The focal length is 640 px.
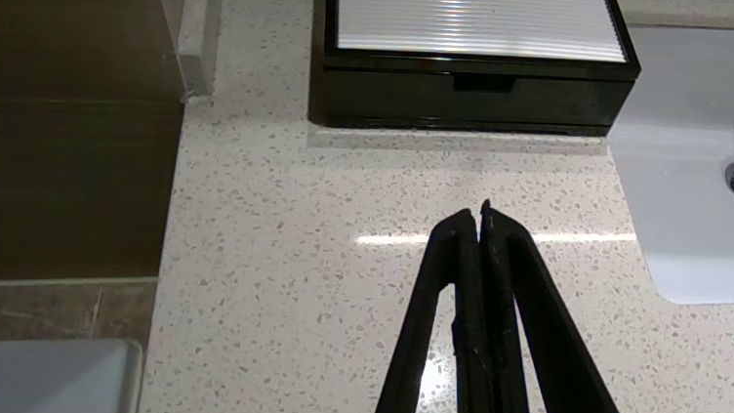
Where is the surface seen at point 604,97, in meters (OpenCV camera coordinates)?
(0.171, -0.078, 0.446)

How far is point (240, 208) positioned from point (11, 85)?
191 mm

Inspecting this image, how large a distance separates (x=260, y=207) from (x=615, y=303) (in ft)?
0.792

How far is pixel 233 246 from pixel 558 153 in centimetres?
24.4

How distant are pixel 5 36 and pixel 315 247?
0.804 ft

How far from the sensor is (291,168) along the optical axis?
44.7cm

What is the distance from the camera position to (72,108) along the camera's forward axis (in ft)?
1.603

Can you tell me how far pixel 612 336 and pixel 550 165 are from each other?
13.9 centimetres

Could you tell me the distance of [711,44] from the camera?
0.601m

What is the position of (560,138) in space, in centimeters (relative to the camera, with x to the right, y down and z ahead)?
(14.8, -5.2, 47.7)

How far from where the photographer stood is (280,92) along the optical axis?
0.491 metres

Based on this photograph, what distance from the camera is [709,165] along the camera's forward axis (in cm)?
65.4

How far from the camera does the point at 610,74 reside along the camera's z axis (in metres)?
0.431

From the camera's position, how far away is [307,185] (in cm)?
43.9

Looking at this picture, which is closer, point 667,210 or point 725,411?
point 725,411

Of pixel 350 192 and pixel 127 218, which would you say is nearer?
pixel 350 192

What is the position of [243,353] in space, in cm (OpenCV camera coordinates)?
(-7.1, 8.6, 36.6)

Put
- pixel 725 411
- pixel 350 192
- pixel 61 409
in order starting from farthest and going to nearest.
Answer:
pixel 61 409 > pixel 350 192 > pixel 725 411

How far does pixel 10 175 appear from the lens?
0.544 metres

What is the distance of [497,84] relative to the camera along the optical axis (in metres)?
0.435

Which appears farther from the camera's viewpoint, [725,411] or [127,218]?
[127,218]

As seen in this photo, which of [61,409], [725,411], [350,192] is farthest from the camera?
[61,409]

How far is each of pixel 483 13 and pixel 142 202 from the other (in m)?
0.335
